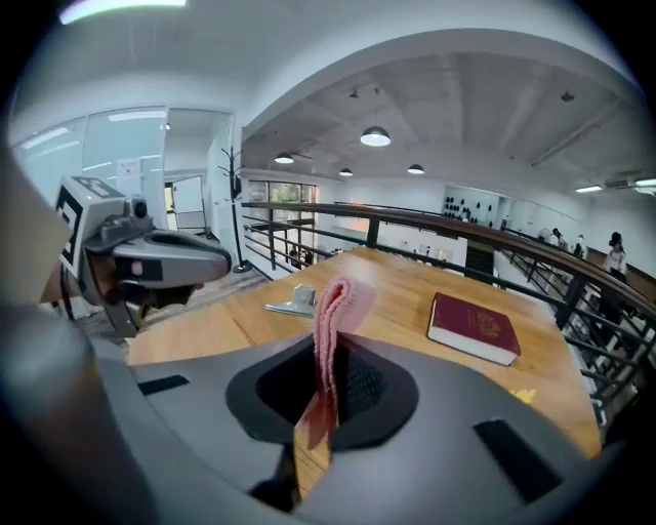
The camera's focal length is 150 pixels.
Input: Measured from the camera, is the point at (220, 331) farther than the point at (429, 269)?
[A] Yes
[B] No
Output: [B] No
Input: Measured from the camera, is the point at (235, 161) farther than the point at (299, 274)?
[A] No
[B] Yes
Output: [B] Yes
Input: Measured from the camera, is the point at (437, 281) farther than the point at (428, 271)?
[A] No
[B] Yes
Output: [A] No
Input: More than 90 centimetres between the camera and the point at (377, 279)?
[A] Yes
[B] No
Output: [B] No
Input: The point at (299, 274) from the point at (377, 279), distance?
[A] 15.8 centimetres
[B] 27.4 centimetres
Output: [B] 27.4 centimetres
